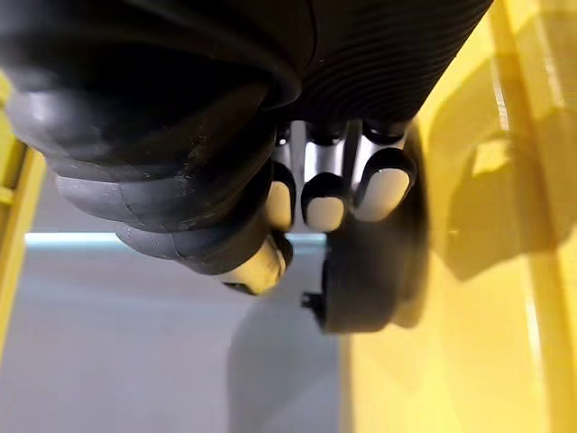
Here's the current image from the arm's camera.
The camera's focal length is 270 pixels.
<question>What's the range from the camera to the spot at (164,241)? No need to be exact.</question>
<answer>3 inches</answer>
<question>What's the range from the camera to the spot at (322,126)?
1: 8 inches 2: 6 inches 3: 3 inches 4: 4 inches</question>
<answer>4</answer>
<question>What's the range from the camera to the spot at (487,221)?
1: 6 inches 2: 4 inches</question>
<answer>2</answer>
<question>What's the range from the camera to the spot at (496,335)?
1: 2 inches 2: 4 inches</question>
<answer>2</answer>
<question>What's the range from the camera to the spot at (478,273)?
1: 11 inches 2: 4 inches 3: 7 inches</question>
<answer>2</answer>
